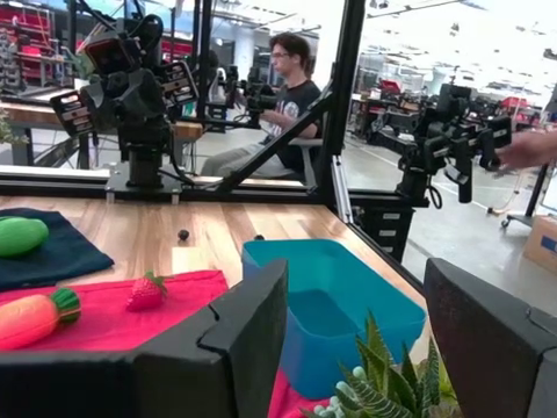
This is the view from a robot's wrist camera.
Prompt: Please say if the carrot is on the left or right of the tool. Reply in plain English.
Response: My answer: left.

Prompt: which direction should the robot hand go, and how much, to face the red cloth at (111, 329) straight on
Reply in plain English.
Response: Move 218 millimeters left and 170 millimeters down to align with the red cloth at (111, 329).

Prompt: Along the gripper's forward direction, how far do the fingertips have left to the strawberry? Reply in plain English.
Response: Approximately 245 millimeters.

Prompt: Does the end effector need a leftward or rightward shift to align with the strawberry? Reply in plain English.
Response: Left.

Prompt: vertical offset of the carrot from the tool axis in the gripper's own frame? Reply in plain English.
Response: Estimate: 136 millimeters down.

